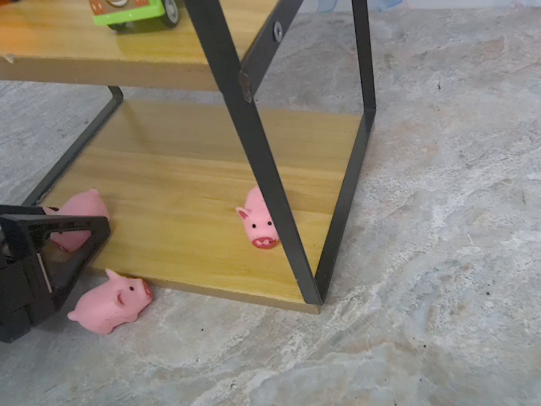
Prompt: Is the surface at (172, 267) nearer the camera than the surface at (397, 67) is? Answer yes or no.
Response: yes

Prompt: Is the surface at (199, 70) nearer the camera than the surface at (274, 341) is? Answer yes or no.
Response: yes

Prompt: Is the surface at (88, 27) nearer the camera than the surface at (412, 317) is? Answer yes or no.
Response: yes

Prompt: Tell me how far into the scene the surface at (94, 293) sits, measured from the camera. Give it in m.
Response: 0.313 metres

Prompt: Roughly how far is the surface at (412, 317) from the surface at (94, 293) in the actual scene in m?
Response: 0.222 metres

